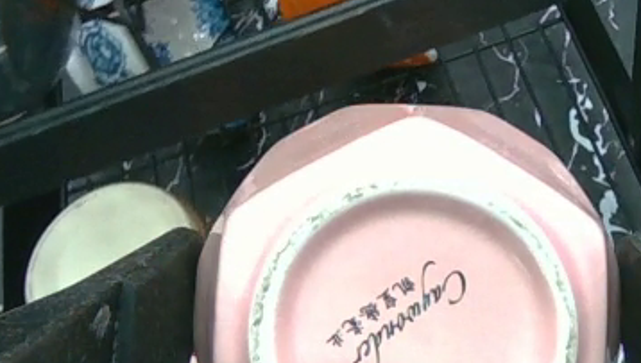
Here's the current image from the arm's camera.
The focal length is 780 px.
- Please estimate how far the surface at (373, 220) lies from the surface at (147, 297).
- Roughly 3.8 centimetres
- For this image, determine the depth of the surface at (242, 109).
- Roughly 15.1 centimetres
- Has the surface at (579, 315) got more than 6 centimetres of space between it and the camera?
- Yes
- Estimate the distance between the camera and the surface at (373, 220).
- Roughly 11.2 centimetres
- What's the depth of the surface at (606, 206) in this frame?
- Roughly 35.8 centimetres
